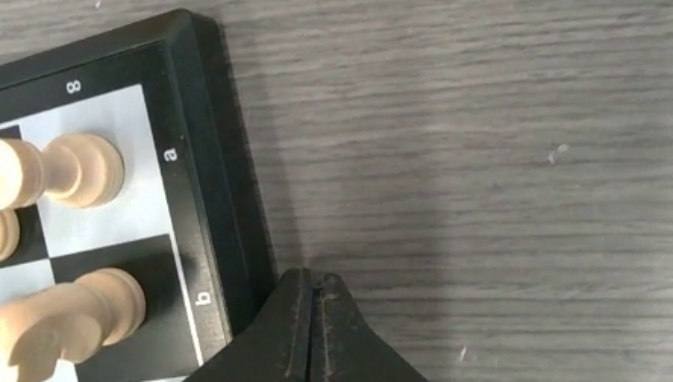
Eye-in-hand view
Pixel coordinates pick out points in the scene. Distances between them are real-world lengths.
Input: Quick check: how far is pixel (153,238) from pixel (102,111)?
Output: 3.0 cm
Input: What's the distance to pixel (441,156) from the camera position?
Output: 14.3 cm
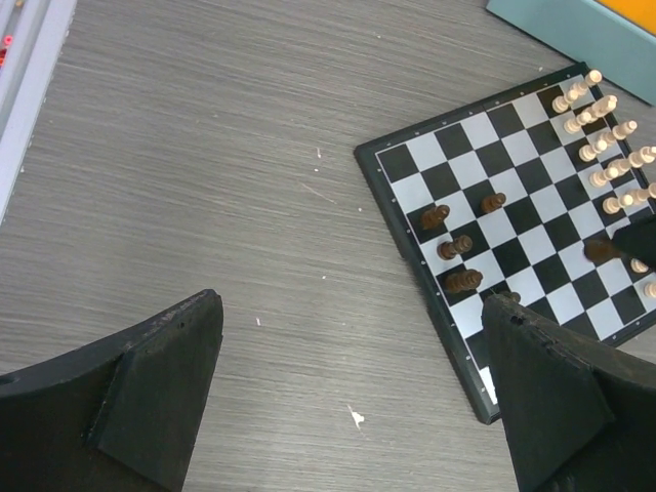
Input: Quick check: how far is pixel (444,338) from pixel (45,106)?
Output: 40.8 cm
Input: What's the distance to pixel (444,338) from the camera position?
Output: 39.8 cm
